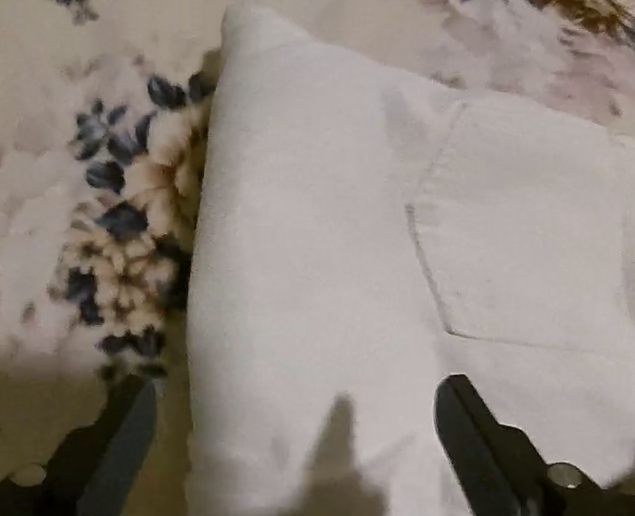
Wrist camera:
Q: Depth-wise, point 600,383 or point 108,478: which comes first?
A: point 108,478
Q: So how far away from us is point 625,271 in this picture?
A: approx. 21.6 cm
Q: From the camera's viewpoint, is point 443,124 closer in than point 212,369? Yes or no?
A: no
